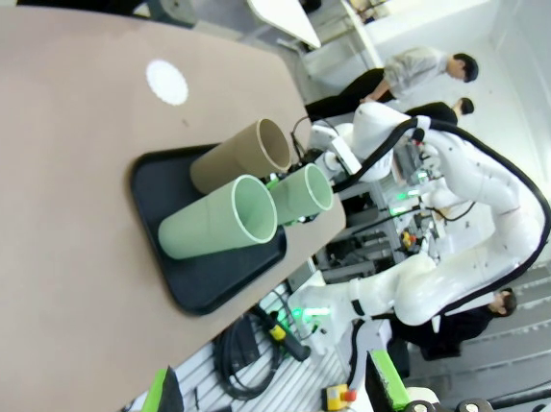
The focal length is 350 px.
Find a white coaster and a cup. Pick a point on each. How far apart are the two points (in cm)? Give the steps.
White coaster: at (165, 81), depth ≈ 58.9 cm
Cup: at (258, 151), depth ≈ 49.6 cm
Difference across the image ≈ 23.4 cm
Depth difference = 58.9 - 49.6 = 9.3 cm
Distance = √(difference across the image² + depth difference²) = √(23.4² + 9.3²) = 25.2 cm
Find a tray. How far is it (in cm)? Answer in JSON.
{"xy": [202, 282], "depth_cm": 54.9}
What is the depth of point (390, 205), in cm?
226.1
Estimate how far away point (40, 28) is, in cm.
39.2
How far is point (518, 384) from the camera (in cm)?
251.5
